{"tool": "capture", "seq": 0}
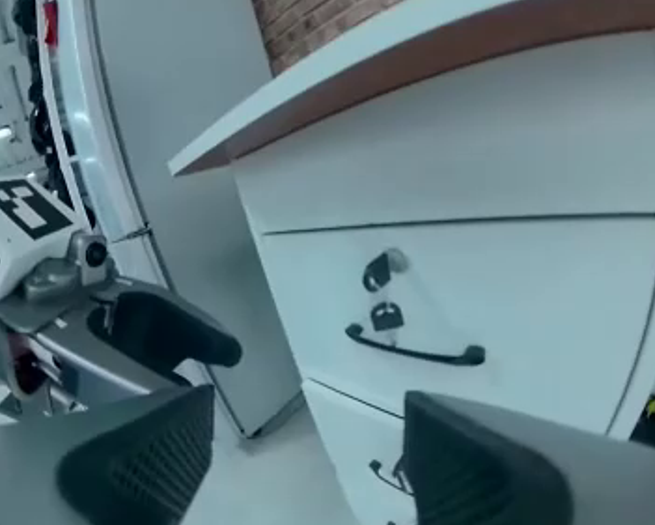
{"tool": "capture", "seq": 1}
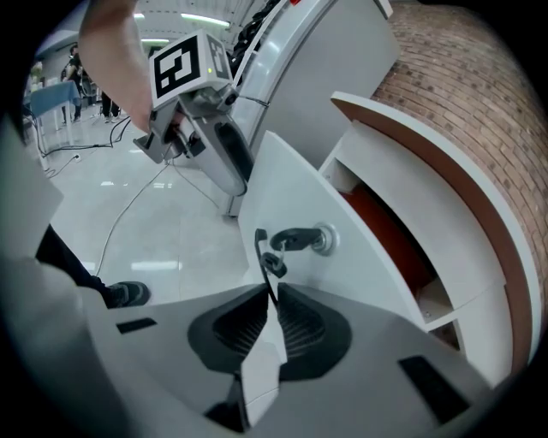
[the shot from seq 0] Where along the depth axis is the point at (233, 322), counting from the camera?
71.9 cm
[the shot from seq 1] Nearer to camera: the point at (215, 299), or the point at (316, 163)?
the point at (215, 299)
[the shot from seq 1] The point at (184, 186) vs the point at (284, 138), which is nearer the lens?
the point at (284, 138)
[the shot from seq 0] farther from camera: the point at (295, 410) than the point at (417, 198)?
yes
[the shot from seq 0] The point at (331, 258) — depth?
22.2 cm
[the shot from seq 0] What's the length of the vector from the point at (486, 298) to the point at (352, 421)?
23.5 cm
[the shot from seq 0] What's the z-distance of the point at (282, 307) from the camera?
30.7 cm
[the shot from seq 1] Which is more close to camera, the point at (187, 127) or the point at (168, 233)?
the point at (187, 127)
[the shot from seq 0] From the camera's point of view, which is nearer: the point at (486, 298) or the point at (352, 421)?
the point at (486, 298)
